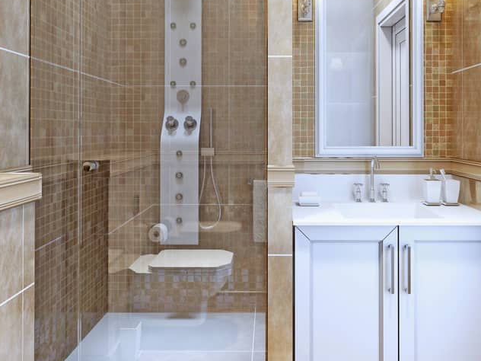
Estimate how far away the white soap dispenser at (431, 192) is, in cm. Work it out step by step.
Opposite edges: (432, 176), (432, 205)
Real size ≈ 13.4 cm
Size in the image = 205 - 176 = 29 px
Focal length ≈ 510 px
Distance = focal length × real size / size in the image = 510 × 13.4 / 29 = 235.7 cm
